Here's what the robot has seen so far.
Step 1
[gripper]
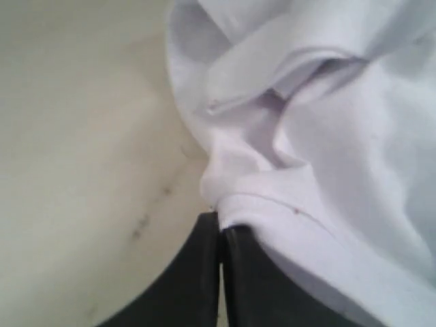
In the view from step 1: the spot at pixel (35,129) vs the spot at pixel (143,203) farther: the spot at pixel (35,129)
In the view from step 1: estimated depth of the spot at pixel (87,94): 7.9 inches
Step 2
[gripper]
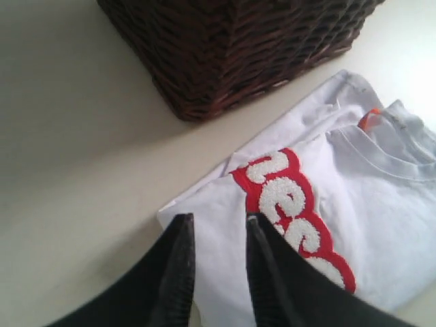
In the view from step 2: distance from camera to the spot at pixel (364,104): 15.8 inches
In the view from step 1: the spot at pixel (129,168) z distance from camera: 7.3 inches
